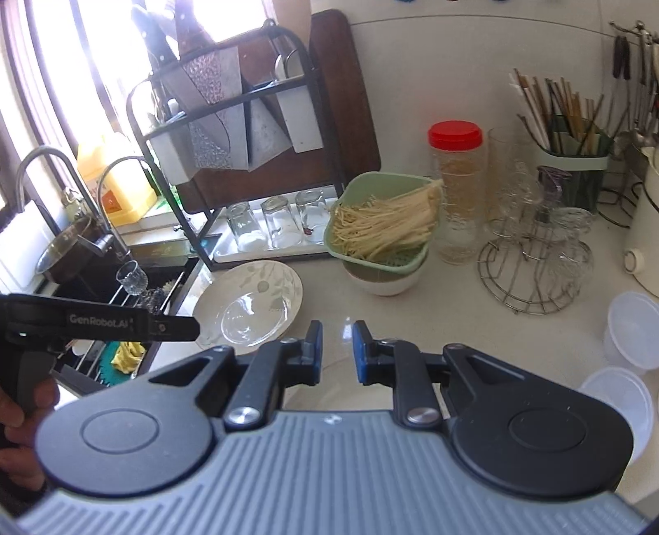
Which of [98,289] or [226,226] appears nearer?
[226,226]

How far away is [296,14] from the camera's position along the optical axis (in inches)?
11.10

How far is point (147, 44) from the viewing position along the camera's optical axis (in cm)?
26.0

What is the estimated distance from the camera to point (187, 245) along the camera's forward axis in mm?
632

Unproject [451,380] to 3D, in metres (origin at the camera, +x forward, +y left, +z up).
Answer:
(0.077, -0.033, -0.034)

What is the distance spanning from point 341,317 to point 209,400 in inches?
13.59

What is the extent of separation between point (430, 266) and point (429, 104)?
259mm

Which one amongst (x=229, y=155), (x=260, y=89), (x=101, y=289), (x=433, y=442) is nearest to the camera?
(x=433, y=442)

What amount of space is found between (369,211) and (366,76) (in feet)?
0.762

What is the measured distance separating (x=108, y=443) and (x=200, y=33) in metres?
0.400

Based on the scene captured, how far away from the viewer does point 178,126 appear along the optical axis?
13.93 inches

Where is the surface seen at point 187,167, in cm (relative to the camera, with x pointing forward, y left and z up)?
(41.3, 22.6, 14.1)

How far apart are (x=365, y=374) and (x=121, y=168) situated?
86.9cm

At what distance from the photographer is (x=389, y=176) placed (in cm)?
37.4

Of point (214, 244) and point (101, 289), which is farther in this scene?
point (101, 289)

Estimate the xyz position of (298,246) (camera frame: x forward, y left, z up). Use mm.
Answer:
(497, 59, 22)

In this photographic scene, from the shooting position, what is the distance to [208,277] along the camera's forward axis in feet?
1.742

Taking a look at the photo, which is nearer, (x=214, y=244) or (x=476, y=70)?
(x=476, y=70)

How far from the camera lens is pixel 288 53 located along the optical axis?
298 mm

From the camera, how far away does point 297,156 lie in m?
0.423

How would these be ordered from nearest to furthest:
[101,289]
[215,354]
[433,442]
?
[433,442], [215,354], [101,289]

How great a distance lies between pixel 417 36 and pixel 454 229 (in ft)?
0.974

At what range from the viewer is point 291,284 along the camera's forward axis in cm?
43.9
